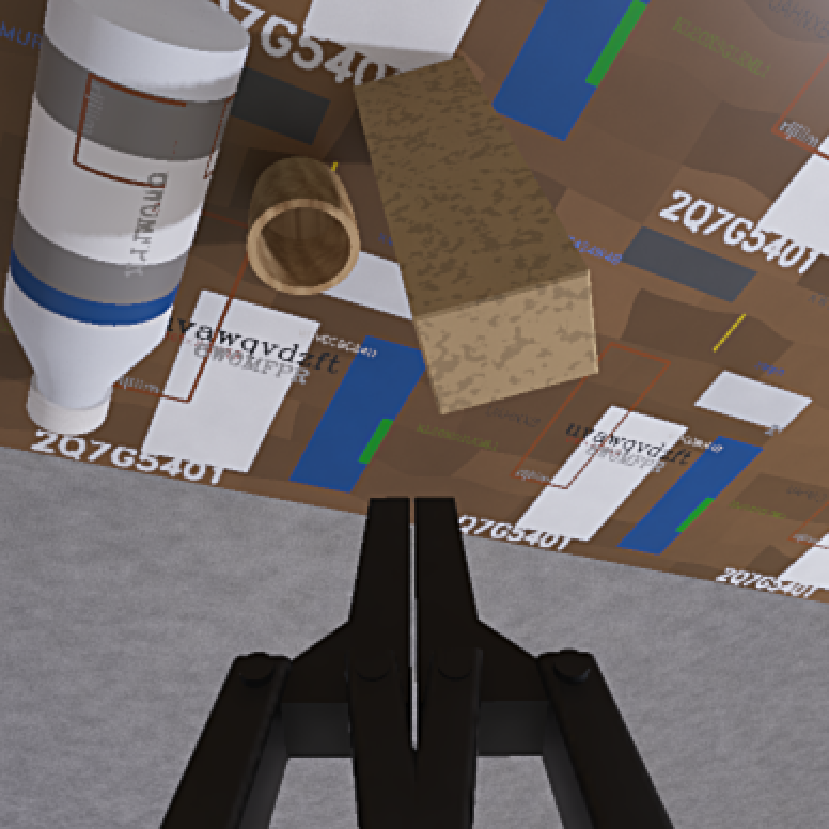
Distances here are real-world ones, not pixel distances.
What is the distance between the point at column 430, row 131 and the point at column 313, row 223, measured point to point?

8.3 centimetres

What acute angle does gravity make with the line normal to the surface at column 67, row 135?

33°

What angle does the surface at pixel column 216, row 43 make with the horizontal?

88°

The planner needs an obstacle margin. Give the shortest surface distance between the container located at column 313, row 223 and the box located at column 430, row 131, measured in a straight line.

1.2 centimetres

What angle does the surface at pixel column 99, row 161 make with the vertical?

79°

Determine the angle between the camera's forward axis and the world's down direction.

45°

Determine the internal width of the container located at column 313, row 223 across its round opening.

3.4 centimetres

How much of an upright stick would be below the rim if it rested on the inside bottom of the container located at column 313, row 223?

3.2 centimetres

